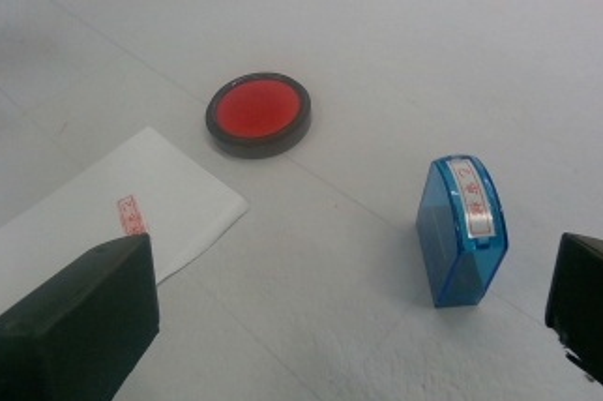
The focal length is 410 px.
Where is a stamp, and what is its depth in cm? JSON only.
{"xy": [461, 229], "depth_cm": 15.5}
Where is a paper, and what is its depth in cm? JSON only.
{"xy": [87, 235], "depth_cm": 23.8}
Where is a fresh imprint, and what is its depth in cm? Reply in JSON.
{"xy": [132, 214], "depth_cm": 24.3}
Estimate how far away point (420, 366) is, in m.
0.181
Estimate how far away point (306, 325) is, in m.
0.197
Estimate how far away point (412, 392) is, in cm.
17.6
